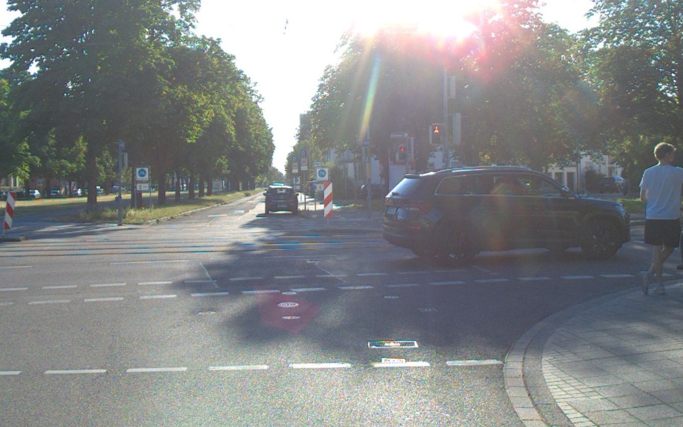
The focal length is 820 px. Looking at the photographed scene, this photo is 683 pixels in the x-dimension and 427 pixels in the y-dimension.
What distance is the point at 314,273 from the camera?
13.8m

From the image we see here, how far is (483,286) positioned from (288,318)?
11.7ft

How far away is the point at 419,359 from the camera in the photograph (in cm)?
740

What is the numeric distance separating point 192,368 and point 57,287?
19.5ft

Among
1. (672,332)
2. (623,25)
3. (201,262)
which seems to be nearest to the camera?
(672,332)

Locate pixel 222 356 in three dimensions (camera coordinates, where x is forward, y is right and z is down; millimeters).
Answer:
(7468, -1077, 1237)

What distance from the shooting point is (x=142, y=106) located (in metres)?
36.5

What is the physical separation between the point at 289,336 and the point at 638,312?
13.0ft

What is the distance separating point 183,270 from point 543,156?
43.4 metres

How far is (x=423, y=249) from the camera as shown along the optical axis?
14.4 metres

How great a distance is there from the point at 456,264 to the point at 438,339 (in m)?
6.33

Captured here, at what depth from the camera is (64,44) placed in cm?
3621

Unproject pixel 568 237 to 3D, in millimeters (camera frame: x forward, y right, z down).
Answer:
(14850, 4065, 414)

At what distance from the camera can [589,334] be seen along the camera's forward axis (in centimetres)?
822

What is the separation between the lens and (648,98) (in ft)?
111

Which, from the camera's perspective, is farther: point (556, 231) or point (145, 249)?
point (145, 249)

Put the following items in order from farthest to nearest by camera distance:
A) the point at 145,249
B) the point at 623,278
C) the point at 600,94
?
the point at 600,94, the point at 145,249, the point at 623,278

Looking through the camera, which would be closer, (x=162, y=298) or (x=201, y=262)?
(x=162, y=298)

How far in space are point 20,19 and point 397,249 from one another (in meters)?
30.3

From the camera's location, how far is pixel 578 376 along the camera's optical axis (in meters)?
6.70

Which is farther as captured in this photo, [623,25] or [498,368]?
[623,25]

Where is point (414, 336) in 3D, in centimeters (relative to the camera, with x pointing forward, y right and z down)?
(834, 74, 118)

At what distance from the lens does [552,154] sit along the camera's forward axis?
5677 centimetres
